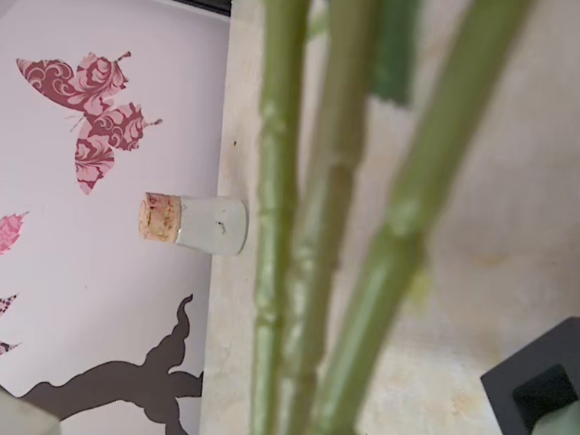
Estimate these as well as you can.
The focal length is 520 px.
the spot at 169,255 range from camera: 72cm
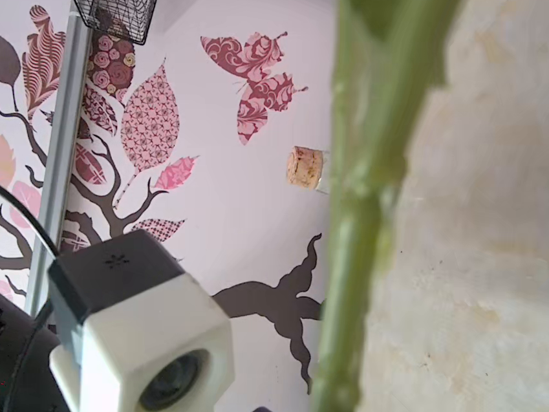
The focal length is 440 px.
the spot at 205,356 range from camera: 12cm
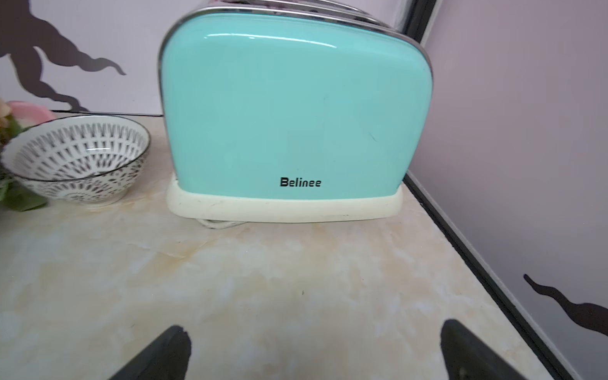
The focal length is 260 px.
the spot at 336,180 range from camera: 27cm
